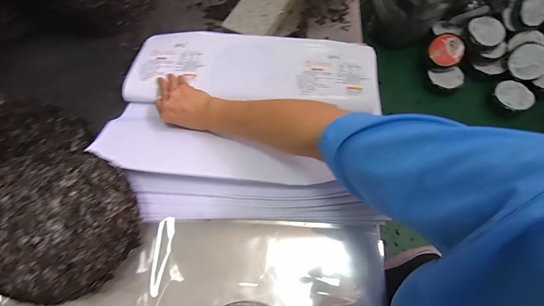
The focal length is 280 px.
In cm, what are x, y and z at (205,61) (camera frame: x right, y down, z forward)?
(-13.0, -18.1, 57.3)

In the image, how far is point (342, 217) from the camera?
436 millimetres

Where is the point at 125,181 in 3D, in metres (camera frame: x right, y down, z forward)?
(-0.224, 0.044, 0.450)

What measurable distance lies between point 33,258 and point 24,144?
0.204 m

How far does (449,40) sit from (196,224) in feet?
4.431

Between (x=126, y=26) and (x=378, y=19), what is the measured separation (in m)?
1.165

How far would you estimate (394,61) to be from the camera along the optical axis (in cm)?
129.6

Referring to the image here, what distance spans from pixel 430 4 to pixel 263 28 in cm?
102.2

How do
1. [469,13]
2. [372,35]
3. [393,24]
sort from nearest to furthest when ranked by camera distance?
[469,13]
[393,24]
[372,35]

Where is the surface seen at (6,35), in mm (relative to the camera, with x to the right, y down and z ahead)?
(-584, -260, 673)

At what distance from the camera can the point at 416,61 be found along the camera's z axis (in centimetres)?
130.4

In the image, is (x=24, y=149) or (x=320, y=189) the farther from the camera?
(x=24, y=149)

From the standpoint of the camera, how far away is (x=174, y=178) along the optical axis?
19.39 inches

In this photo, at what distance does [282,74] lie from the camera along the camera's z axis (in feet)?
1.765

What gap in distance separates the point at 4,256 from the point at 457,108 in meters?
1.512

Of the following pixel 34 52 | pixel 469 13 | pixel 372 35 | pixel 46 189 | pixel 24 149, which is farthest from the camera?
pixel 372 35

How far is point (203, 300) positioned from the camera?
424 mm

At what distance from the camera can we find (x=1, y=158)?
19.23 inches

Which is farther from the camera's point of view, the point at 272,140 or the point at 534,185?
the point at 272,140

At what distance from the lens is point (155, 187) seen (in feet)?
1.605

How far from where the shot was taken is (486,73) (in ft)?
4.010

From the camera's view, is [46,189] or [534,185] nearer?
[534,185]

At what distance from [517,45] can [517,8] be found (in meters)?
0.158
